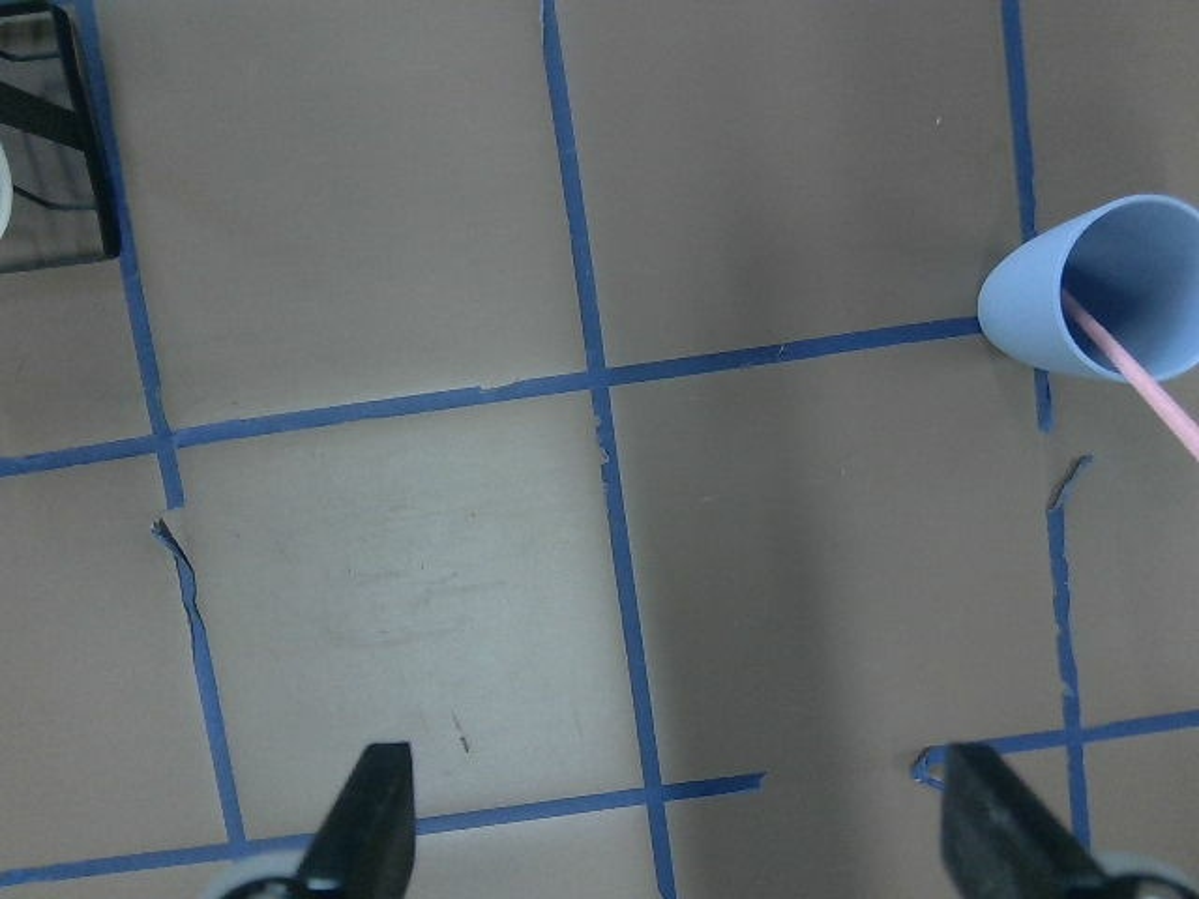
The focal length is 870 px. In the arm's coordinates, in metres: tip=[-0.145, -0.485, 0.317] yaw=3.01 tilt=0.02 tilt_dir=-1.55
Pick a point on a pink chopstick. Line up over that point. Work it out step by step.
Pink chopstick: pixel (1171, 412)
Where the gripper would land: (629, 505)
Error right in the image ≈ 0.219 m
Error up in the image ≈ 0.055 m
Image right, in the arm's axes = (cos(yaw), sin(yaw)) = (cos(3.01), sin(3.01)) = (-0.991, 0.131)
Image up, in the arm's axes = (-sin(yaw), cos(yaw)) = (-0.131, -0.991)
Move = error right × image right + error up × image up = 0.219 × (-0.991, 0.131) + 0.055 × (-0.131, -0.991) = (-0.224, -0.026) m
Target = tip + move = (-0.145, -0.485) + (-0.224, -0.026) = (-0.369, -0.511) m
Length of the move = √((-0.224)² + (-0.026)²) = 0.226 m
Lined up before moving (within 0.02 m)? 0.226 ≥ 0.02, so no
